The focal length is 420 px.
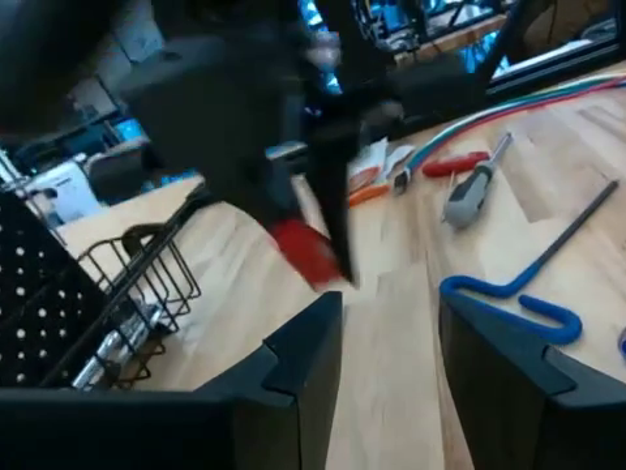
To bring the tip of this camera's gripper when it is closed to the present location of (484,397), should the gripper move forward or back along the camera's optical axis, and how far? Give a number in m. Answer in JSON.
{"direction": "back", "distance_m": 0.032}

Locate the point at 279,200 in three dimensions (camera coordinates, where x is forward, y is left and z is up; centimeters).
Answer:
(20.2, 1.5, 1.6)

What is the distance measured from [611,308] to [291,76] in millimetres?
237

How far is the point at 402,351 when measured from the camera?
285 millimetres

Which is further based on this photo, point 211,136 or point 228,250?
point 228,250

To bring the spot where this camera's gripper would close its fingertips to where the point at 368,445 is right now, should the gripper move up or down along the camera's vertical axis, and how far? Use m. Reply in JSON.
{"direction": "down", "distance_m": 0.100}

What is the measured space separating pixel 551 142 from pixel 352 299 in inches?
11.39

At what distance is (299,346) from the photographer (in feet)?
0.24

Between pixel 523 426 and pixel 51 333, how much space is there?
43.4cm

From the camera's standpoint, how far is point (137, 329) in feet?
1.24

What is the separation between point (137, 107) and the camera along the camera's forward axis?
13.0 cm

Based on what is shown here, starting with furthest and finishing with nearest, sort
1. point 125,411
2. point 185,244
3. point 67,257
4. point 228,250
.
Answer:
point 185,244 → point 228,250 → point 67,257 → point 125,411

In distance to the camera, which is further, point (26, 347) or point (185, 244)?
point (185, 244)

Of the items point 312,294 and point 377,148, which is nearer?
point 312,294

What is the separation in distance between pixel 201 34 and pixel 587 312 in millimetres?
256

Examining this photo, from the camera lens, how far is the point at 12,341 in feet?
1.21

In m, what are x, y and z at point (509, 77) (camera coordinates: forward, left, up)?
(0.614, -0.297, 0.238)

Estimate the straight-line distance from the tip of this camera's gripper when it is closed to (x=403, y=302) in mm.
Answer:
228

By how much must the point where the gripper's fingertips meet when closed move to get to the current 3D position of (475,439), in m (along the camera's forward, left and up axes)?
(-0.027, -0.012, -0.021)

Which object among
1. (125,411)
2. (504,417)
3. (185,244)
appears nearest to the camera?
(125,411)

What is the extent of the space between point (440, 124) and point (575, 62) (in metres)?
0.20

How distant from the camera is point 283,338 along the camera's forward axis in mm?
78

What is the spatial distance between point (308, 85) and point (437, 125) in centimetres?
50.8

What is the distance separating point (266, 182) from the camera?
19.3 centimetres

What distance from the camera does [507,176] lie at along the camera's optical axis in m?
0.42

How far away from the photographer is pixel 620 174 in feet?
1.12

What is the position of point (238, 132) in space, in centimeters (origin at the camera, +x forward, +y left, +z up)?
(13.7, 2.3, 3.3)
